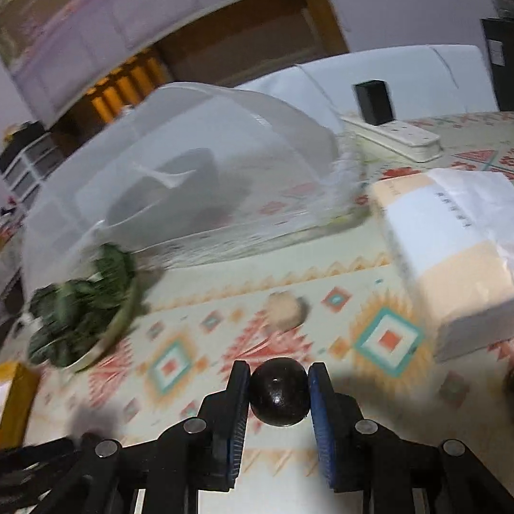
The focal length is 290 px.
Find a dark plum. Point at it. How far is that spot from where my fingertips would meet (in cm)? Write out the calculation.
Where the fingertips would meet: at (278, 375), depth: about 12.9 cm
Dark plum: at (279, 391), depth: about 10.8 cm
Ahead = object depth - fingertip depth = 10.8 - 12.9 = -2.1 cm
Right of the fingertips: about 0.0 cm
Down from the fingertips: about 0.1 cm
Distance = sqrt(ahead^2 + right^2 + down^2) = sqrt((-2.1)^2 + 0.0^2 + 0.1^2) = 2.1 cm
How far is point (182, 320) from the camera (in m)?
0.28
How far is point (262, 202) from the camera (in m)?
0.28
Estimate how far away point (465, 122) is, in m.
0.35
